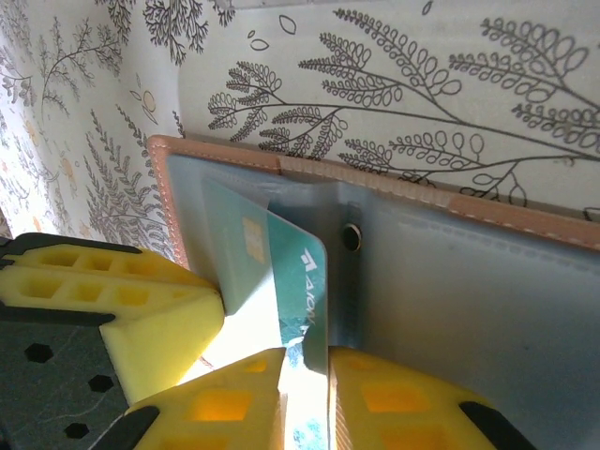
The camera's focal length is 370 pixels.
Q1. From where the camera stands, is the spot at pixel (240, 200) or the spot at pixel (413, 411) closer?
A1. the spot at pixel (413, 411)

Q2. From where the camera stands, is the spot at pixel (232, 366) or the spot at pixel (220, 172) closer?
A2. the spot at pixel (232, 366)

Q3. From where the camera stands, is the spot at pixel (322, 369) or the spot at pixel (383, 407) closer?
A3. the spot at pixel (383, 407)

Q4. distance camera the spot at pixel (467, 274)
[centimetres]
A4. 6.5 centimeters

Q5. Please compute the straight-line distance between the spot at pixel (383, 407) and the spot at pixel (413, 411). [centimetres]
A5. 0.8 centimeters

